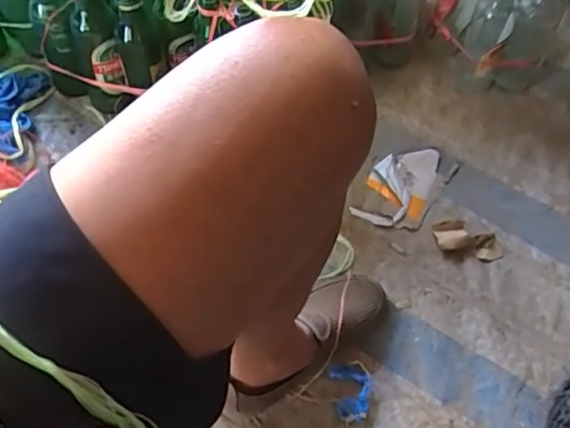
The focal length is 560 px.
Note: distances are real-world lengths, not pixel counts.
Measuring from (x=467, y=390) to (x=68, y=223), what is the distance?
0.649 metres

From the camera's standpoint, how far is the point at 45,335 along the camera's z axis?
27.1 cm

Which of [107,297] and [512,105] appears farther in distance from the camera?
[512,105]

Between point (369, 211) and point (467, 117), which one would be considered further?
point (467, 117)

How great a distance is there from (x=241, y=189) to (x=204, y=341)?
0.372 feet

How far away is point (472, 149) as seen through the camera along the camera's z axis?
100.2 centimetres

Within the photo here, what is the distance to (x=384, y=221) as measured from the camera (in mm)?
890

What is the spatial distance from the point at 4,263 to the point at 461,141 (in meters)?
0.877

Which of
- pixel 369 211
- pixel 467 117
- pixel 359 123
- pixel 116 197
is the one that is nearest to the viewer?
pixel 116 197

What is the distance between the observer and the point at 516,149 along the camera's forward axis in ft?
3.307

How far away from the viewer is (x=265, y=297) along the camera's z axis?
0.379m

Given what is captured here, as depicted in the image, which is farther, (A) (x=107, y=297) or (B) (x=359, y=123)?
(B) (x=359, y=123)

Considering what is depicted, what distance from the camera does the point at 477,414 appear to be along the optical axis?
74.9 cm

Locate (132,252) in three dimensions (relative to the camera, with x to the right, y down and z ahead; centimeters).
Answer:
(-7.6, 1.9, 27.9)

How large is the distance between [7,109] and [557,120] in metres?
0.993

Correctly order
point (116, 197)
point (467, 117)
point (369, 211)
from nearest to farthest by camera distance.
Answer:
point (116, 197) < point (369, 211) < point (467, 117)

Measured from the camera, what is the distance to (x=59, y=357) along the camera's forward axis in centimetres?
27.6

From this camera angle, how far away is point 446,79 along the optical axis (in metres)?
1.083

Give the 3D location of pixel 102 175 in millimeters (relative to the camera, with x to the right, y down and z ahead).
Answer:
(-95, -20, 289)

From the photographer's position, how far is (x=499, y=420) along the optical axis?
2.436 ft

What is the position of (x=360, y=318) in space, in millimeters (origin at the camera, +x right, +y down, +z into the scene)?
(102, 140, 752)

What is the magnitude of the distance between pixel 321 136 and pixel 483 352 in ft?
2.003

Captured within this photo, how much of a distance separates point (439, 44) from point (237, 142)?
0.945 m
